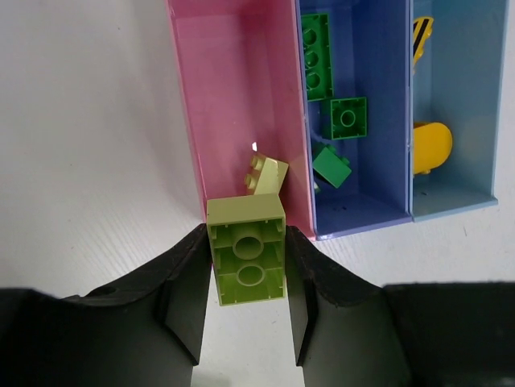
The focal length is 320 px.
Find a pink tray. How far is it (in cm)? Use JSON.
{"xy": [236, 46], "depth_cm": 24.4}
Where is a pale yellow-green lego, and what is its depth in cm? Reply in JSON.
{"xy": [245, 225], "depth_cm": 13.1}
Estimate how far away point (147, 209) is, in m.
0.263
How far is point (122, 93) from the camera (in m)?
0.238
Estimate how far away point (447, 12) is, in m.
0.250
